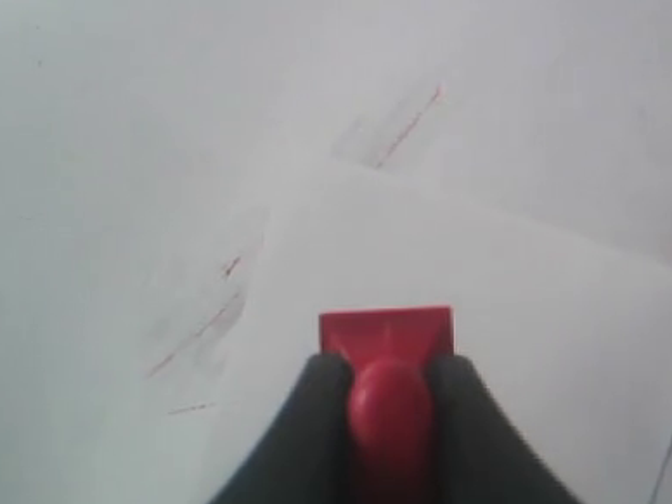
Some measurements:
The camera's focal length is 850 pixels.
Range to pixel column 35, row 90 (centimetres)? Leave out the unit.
25.5
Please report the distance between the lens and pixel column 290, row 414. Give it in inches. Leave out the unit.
3.9
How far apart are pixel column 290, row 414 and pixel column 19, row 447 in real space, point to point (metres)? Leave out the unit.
0.175
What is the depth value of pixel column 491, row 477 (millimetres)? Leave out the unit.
85
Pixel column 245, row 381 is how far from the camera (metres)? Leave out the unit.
0.216
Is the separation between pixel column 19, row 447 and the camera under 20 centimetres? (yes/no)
No.
